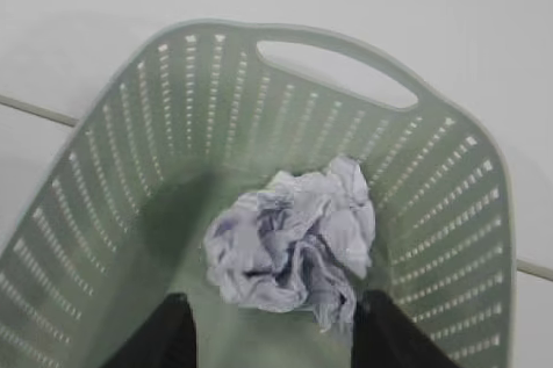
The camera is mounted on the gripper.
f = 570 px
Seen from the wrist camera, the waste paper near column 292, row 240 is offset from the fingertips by 0.010 m to the right.
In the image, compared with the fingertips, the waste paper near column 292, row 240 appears higher.
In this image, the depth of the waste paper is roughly 0.237 m.
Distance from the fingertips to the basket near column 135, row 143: 0.136 m.
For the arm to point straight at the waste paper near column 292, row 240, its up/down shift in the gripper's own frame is 0.044 m down.
